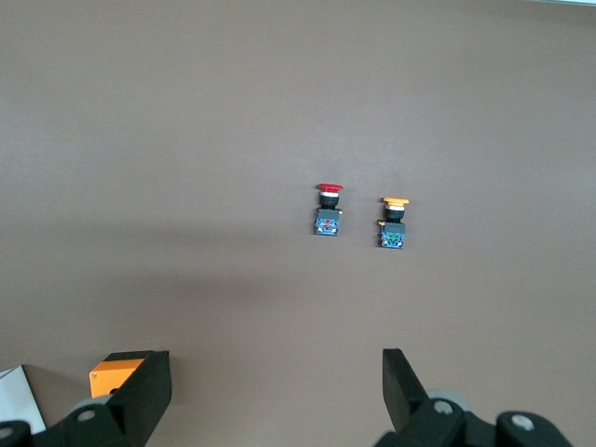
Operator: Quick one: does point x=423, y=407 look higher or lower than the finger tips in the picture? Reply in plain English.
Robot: In the picture, point x=423, y=407 appears lower than the finger tips.
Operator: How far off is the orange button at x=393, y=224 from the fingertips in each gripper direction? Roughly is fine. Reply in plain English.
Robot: My fingers reach the orange button at x=393, y=224 once I move 0.16 m to the right, 0.02 m up and 0.39 m forward.
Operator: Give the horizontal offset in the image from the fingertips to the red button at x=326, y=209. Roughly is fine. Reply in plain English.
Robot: The left-right offset of the red button at x=326, y=209 with respect to the end effector is 0.05 m to the right.
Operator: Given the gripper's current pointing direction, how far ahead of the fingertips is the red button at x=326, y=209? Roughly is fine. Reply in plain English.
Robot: Along where the gripper points, the separation between its tips and the red button at x=326, y=209 is 0.38 m.
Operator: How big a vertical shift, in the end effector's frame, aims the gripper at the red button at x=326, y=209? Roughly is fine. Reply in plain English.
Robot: For the arm to point straight at the red button at x=326, y=209, its up/down shift in the gripper's own frame is 0.04 m up.
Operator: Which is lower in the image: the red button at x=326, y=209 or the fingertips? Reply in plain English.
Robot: The fingertips are lower in the image.
